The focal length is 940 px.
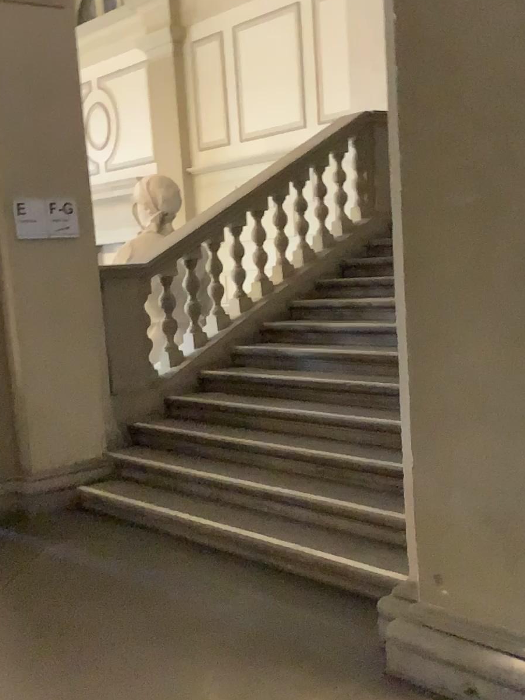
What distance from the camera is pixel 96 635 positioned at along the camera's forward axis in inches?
149

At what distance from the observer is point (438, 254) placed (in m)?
3.00

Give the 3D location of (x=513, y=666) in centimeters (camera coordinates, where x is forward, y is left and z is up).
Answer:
(286, -78, -98)

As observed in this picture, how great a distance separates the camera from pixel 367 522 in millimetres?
4504

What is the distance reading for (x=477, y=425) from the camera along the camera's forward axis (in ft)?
9.73

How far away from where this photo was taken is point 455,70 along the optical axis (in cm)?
289

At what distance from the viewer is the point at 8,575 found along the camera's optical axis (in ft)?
15.2

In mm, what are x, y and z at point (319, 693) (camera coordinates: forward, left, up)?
(3126, -195, -1167)

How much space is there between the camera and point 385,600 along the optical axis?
3.33 meters

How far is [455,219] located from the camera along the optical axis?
2.94 metres

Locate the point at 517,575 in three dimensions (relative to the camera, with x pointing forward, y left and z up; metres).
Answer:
(2.91, -0.80, -0.71)

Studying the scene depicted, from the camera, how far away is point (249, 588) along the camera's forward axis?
4.22 metres
